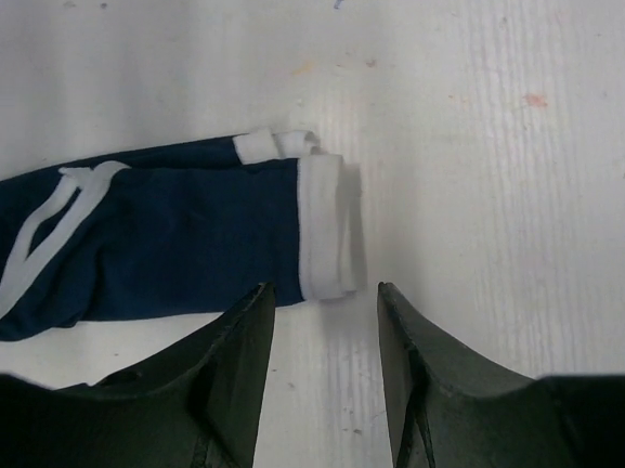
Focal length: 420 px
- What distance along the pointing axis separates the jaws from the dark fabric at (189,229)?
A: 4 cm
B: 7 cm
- A
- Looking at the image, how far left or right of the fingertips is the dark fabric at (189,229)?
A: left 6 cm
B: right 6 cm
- A
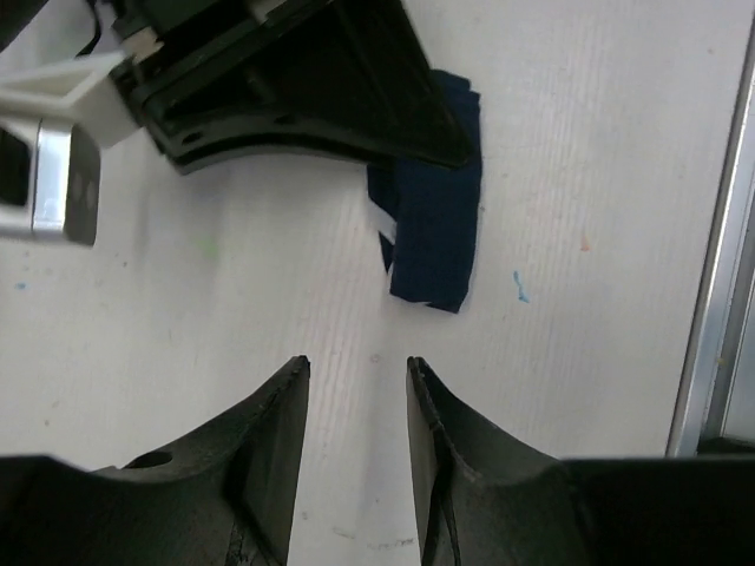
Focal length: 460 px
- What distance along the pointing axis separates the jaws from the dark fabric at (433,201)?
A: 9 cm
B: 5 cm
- A
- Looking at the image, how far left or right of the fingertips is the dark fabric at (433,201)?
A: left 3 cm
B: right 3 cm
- B
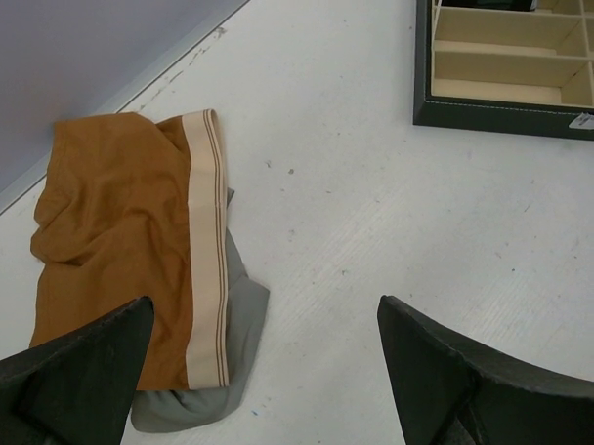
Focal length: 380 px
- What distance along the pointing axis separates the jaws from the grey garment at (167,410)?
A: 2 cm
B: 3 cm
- B
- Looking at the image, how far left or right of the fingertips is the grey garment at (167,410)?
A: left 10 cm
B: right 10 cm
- A
